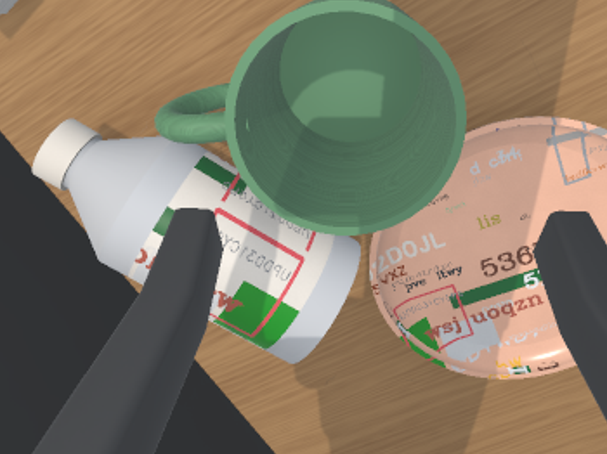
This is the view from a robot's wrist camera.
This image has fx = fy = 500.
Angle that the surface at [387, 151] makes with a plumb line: 0 degrees
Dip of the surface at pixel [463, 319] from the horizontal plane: 0 degrees
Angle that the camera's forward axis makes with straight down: 28 degrees
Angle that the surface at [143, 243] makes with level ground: 4 degrees
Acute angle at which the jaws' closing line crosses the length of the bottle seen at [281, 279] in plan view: 33 degrees
